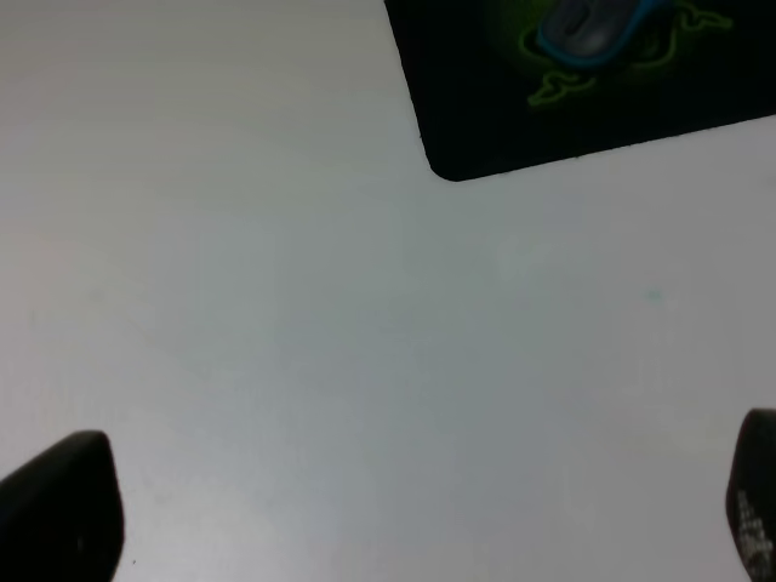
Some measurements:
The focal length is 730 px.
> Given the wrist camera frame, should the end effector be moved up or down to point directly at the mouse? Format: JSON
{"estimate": "up"}
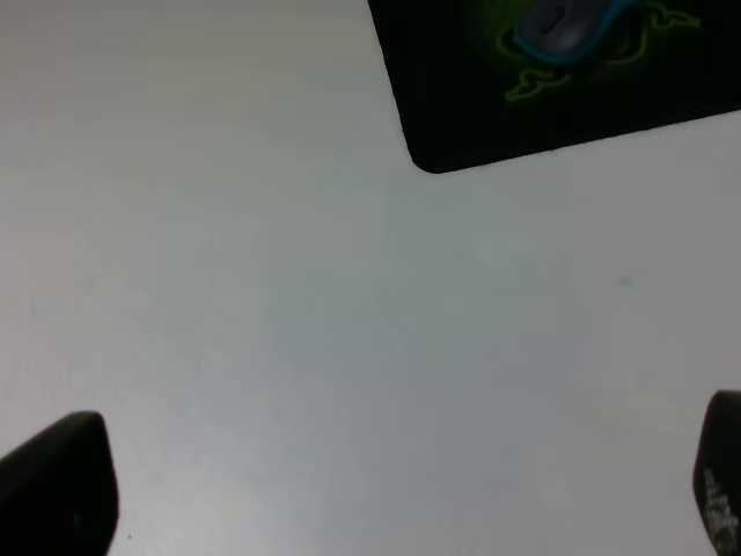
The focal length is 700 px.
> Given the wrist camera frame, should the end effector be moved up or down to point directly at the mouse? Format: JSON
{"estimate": "up"}
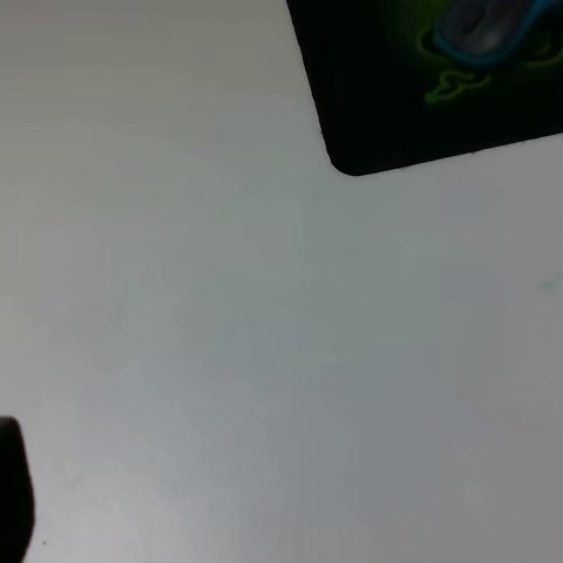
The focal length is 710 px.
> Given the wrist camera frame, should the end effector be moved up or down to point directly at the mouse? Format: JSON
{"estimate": "up"}
